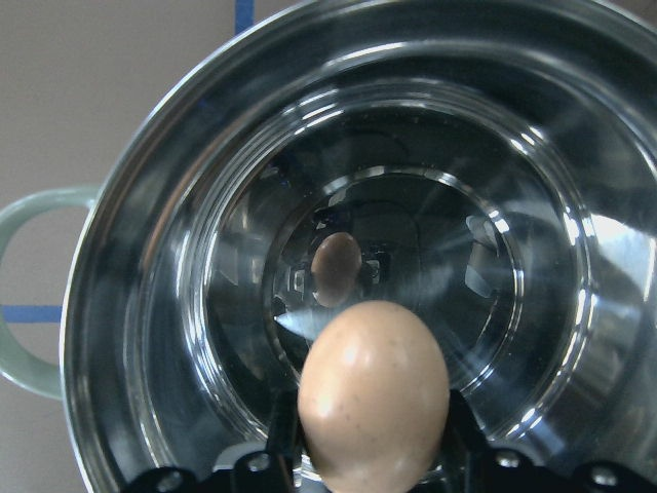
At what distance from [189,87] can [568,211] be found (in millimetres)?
174

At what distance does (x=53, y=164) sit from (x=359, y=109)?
0.579 feet

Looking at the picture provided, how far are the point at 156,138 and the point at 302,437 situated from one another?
0.098 meters

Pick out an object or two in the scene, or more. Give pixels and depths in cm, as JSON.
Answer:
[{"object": "egg", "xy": [374, 389], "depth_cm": 12.4}]

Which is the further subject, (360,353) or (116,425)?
(116,425)

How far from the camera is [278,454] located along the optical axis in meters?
0.117

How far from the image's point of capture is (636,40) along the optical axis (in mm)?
139

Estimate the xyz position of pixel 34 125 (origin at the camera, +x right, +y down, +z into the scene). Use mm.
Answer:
(-161, -65, 255)

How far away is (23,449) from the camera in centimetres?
28.2

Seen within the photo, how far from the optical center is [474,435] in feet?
0.412

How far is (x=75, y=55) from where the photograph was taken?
251mm

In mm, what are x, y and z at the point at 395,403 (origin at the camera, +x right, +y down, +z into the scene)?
(16, 41, 124)

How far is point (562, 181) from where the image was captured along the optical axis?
21.4 cm

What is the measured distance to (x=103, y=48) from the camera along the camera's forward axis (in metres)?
0.251

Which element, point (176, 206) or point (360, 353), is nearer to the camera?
point (360, 353)

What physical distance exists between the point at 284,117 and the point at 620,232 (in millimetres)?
152

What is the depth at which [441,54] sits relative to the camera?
0.166 metres

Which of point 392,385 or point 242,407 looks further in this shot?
point 242,407
